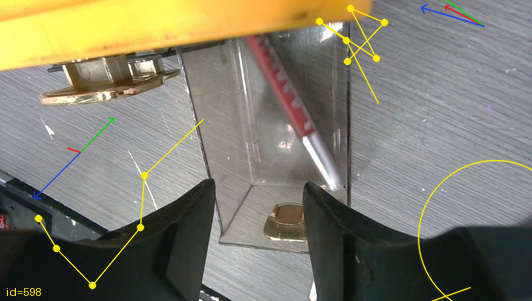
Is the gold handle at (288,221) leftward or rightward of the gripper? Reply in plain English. With respect to the fingers, the gold handle at (288,221) is located on the right.
